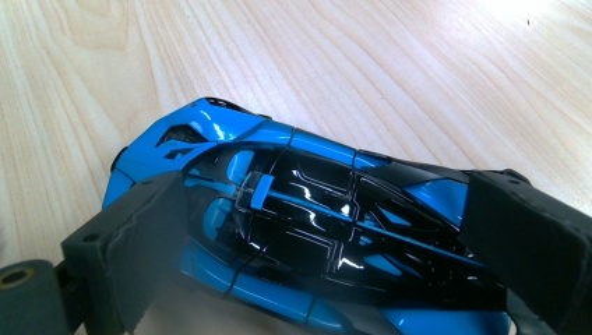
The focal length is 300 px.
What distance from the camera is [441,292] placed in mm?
85

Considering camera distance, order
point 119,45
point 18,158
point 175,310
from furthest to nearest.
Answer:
point 119,45
point 18,158
point 175,310

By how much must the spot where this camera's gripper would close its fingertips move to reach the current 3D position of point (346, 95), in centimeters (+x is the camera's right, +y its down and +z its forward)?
(1.7, -4.4, 3.8)

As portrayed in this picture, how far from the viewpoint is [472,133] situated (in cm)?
14.3

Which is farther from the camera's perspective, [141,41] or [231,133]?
[141,41]

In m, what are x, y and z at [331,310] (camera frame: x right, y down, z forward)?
(0.011, 0.041, 0.087)

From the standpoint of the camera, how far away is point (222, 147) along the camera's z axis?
107 mm

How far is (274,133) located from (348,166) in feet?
0.098

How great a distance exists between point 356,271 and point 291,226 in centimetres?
2.2

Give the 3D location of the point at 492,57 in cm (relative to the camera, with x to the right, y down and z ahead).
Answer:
(10.7, -6.0, 16.4)

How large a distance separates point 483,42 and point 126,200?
0.192 metres

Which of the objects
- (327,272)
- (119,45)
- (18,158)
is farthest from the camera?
(119,45)

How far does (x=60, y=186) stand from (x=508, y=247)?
15.8 centimetres

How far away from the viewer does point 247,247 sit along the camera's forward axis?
90 millimetres

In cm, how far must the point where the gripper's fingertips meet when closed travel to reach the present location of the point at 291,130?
2.5

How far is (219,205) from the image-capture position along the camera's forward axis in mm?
95

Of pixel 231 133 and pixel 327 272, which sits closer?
pixel 327 272

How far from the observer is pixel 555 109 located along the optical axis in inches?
5.90

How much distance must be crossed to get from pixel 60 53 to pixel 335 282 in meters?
0.177

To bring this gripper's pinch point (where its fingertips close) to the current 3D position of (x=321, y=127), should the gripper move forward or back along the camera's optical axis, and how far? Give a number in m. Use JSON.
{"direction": "forward", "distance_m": 0.029}

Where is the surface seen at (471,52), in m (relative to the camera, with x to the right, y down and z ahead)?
(0.097, -0.064, 0.165)

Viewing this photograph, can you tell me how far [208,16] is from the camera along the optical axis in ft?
0.562

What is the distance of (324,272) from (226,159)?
0.162ft

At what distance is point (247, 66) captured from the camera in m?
0.156

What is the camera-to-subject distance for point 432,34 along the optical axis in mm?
170

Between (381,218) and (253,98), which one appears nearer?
(381,218)

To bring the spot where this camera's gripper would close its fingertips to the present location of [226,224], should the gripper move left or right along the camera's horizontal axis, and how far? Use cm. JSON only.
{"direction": "left", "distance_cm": 3.0}
